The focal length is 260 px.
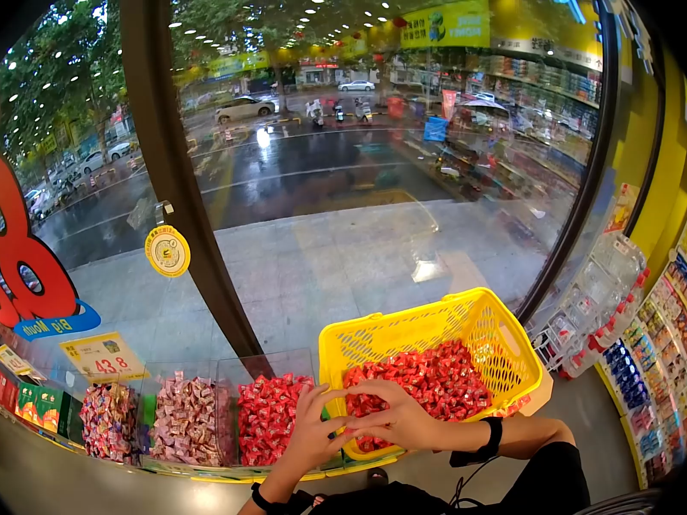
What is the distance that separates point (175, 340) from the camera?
6.111ft

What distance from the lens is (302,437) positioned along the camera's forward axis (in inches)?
12.70

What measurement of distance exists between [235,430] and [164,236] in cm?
56.9

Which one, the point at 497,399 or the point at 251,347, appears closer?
the point at 497,399

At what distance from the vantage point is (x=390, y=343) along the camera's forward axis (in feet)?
2.154

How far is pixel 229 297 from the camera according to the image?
0.584 metres

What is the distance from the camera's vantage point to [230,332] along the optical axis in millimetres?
633

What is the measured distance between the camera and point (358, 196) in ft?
3.499

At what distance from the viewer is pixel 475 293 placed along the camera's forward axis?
24.35 inches

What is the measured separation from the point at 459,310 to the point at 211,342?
1.954 metres

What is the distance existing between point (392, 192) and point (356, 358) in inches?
29.32

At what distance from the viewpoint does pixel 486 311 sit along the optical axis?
633 millimetres

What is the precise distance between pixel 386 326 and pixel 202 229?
0.465 metres

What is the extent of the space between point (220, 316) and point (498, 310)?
710mm

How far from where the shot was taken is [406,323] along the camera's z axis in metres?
0.623

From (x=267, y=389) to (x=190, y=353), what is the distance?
1605 millimetres

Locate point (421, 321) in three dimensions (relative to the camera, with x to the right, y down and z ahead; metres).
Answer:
(0.198, 0.159, 0.632)

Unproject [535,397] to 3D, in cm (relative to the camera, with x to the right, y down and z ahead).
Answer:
(71.0, 49.8, 66.6)

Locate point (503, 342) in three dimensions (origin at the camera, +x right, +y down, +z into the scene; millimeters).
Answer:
(423, 218, 574)
